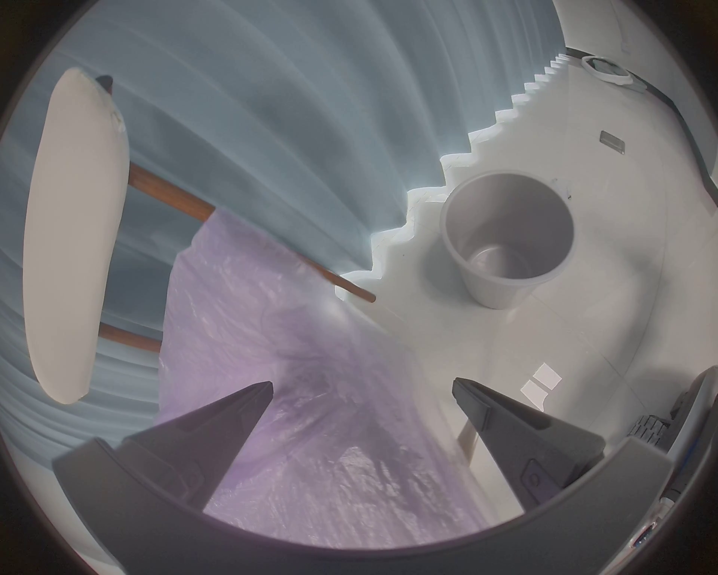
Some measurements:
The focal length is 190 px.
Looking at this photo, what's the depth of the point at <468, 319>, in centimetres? 46.3 centimetres.
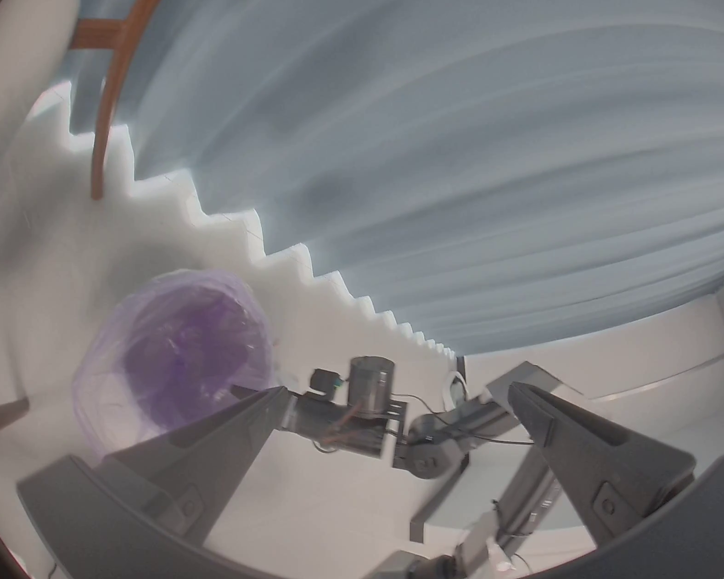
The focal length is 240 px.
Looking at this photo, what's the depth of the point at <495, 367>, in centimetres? 189.6 centimetres.
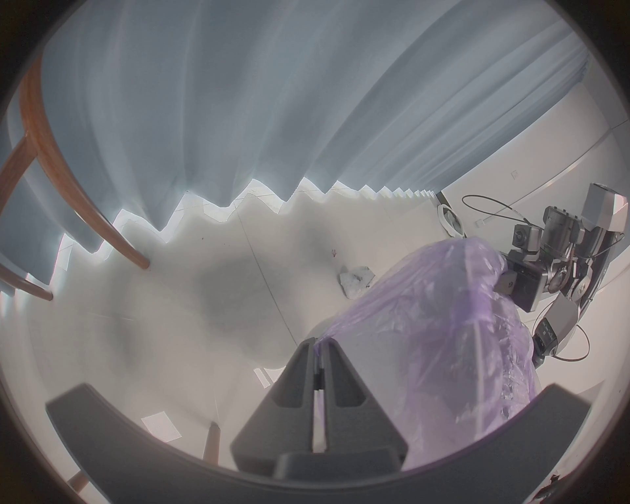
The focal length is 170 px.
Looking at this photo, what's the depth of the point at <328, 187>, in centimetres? 67.8 centimetres.
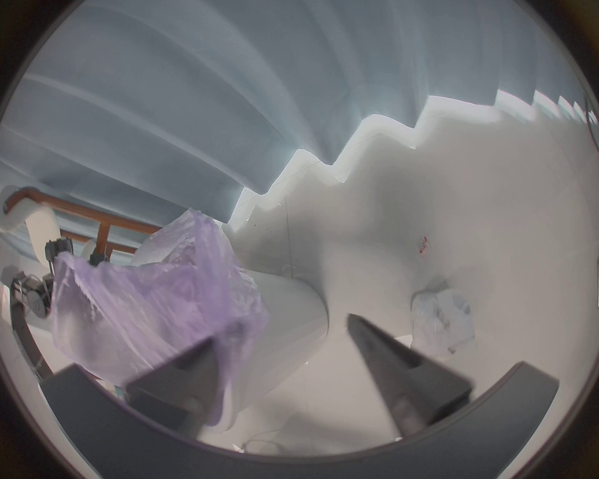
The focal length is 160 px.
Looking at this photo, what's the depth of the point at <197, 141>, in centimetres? 25.3 centimetres.
